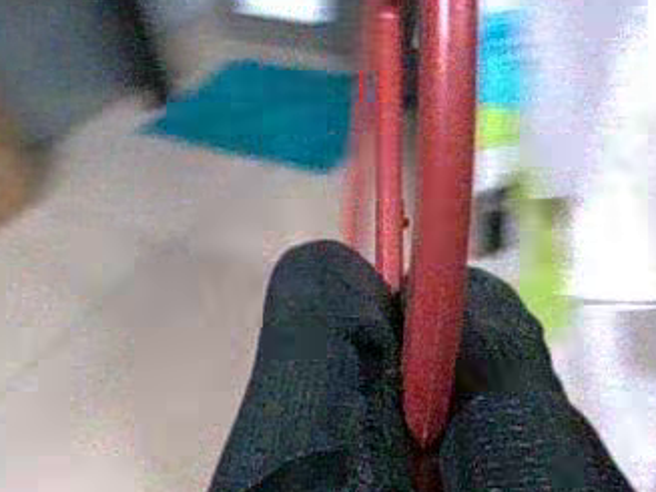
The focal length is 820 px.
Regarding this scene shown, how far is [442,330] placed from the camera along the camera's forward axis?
0.227 ft

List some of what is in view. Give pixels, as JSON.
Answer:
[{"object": "red hanger", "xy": [440, 49]}]

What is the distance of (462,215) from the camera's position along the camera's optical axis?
6.8cm

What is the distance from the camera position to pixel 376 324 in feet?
0.250

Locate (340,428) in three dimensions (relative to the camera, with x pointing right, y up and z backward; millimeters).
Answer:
(1, -14, -64)

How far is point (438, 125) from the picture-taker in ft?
0.216

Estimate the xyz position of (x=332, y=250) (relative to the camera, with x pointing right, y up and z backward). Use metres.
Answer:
(0.000, 0.000, -0.091)

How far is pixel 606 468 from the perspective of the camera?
65 mm

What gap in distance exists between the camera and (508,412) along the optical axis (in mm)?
67

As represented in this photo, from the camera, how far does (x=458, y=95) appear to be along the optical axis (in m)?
0.066

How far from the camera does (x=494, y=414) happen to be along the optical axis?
0.219 feet

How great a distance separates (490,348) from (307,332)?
0.055 ft
